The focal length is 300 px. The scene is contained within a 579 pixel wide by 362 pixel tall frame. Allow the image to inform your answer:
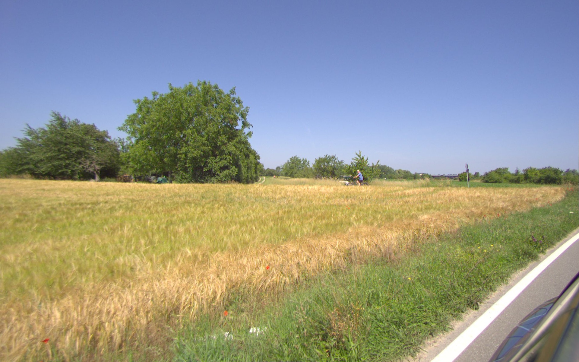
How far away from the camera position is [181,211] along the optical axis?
40.8 ft

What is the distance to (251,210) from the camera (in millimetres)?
12590

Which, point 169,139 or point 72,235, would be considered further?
point 169,139

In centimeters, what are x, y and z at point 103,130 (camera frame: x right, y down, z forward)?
(-3058, -754, 5017)

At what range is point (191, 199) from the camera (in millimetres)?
15326

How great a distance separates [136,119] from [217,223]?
27979 mm

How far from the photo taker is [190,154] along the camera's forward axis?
88.1 ft

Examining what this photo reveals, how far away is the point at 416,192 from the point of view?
61.9ft

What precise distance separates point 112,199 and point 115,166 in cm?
4000

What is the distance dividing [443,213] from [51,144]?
143 ft

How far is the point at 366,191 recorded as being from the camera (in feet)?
63.3

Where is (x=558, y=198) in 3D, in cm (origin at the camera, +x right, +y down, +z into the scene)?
(1458, 105, 1599)

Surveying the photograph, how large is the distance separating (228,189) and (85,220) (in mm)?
11423

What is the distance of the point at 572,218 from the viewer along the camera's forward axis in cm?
893

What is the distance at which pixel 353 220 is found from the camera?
8955 mm

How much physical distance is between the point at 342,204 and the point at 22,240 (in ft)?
37.7

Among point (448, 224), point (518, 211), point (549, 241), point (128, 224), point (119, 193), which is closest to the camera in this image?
point (549, 241)

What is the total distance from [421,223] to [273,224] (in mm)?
4130

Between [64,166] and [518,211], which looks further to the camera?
[64,166]

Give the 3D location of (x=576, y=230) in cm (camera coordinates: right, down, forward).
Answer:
(800, 139, 824)

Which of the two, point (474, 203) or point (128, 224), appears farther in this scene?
point (474, 203)

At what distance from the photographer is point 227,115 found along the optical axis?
93.0 ft

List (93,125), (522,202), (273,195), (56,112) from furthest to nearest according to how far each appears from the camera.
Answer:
(93,125) > (56,112) > (273,195) > (522,202)
